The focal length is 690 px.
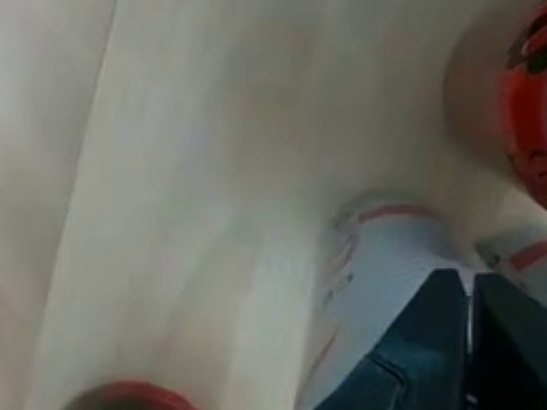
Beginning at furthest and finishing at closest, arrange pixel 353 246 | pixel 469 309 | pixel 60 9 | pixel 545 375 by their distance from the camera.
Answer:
pixel 60 9 → pixel 353 246 → pixel 469 309 → pixel 545 375

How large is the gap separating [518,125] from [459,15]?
0.381 ft

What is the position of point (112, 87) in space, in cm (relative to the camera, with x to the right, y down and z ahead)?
(-5.5, -4.2, 26.2)

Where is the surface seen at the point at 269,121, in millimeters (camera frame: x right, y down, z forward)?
(0, -31, 258)

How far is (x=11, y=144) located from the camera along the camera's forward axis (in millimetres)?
315

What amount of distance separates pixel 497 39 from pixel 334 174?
7.8cm

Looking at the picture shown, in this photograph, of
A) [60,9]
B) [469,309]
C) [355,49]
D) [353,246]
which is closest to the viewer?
[469,309]

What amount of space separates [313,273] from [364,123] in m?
0.060

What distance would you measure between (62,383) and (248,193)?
0.336ft

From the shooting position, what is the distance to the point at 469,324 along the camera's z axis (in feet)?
0.300

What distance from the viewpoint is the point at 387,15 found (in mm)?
246

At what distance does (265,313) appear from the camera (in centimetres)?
27.1

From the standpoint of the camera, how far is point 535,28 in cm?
13.9

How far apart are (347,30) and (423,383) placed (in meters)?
0.199

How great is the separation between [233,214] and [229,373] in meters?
0.063

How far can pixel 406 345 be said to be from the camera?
0.252 feet

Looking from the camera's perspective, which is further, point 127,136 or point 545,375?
point 127,136

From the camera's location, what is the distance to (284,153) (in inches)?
10.21

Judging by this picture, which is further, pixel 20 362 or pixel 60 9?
pixel 20 362

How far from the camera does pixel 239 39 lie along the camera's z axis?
0.254m

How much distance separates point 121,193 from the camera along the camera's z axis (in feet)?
0.880

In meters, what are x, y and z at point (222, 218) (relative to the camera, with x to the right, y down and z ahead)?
(-0.017, 0.005, 0.266)

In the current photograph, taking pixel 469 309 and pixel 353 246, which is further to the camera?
pixel 353 246
